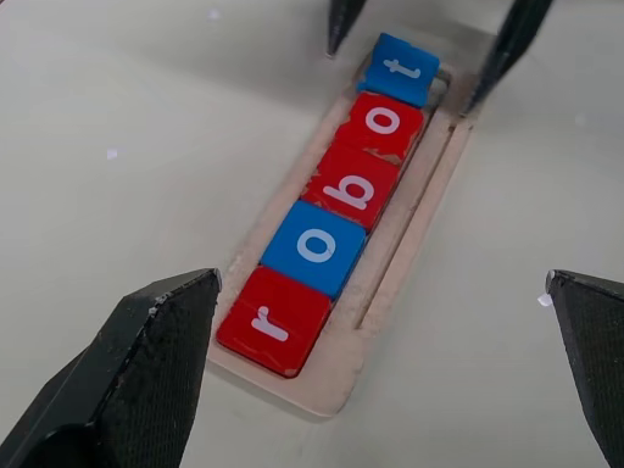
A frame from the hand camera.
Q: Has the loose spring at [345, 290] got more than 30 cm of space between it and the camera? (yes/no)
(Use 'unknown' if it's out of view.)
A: unknown
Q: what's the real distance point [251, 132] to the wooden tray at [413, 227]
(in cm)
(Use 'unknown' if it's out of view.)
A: Close to 8.3 cm.
